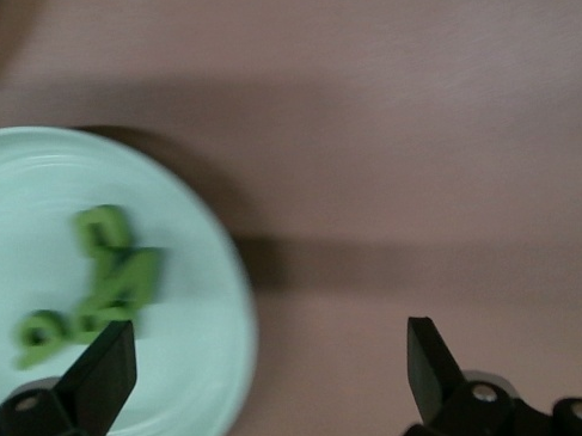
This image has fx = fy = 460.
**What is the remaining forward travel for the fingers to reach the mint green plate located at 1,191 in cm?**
7.6

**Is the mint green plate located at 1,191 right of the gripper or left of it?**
left

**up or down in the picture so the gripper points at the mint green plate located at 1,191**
up

